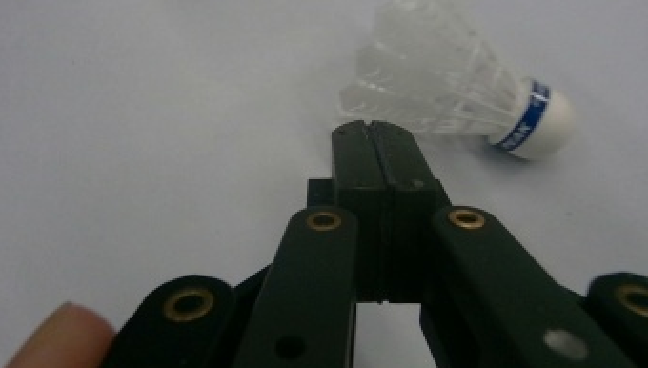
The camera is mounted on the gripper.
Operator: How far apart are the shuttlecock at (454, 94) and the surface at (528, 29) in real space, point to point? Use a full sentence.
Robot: The distance of the shuttlecock at (454, 94) from the surface at (528, 29) is about 8.4 cm.
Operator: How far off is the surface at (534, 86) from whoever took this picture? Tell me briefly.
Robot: The surface at (534, 86) sits 13.2 cm from the camera.
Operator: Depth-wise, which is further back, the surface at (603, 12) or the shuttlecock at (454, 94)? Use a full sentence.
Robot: Of the pair the surface at (603, 12) and the shuttlecock at (454, 94), the one farther out is the surface at (603, 12).
